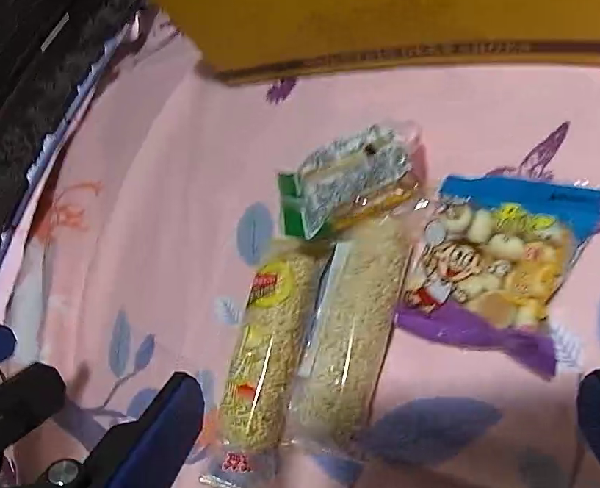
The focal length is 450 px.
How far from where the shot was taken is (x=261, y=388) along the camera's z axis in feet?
0.604

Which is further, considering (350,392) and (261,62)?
(261,62)

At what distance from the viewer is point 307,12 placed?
0.241 metres

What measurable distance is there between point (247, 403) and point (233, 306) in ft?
0.230

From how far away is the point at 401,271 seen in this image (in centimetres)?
17.7

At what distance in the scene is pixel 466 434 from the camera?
151 millimetres

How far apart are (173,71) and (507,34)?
1.132 feet

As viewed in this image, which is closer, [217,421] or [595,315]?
[595,315]

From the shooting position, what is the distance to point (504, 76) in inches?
8.38

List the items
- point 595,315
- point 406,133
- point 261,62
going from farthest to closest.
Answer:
point 261,62 → point 406,133 → point 595,315

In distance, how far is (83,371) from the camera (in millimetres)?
300

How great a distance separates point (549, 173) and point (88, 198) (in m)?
0.389

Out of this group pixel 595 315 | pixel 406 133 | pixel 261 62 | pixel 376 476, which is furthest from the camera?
pixel 261 62

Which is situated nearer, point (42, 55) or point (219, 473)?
point (219, 473)

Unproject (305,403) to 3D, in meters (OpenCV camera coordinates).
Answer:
(0.000, 0.062, 0.169)

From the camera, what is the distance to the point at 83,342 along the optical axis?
0.313 metres

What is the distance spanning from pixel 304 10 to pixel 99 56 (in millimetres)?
334

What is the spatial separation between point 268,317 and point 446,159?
114mm

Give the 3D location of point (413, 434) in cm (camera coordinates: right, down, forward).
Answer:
(4.2, 7.5, 16.2)

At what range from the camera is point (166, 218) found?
316mm

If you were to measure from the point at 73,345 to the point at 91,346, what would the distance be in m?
0.025

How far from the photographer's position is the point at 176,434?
99 millimetres

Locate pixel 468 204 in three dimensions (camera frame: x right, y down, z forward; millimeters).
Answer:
(68, -16, 173)
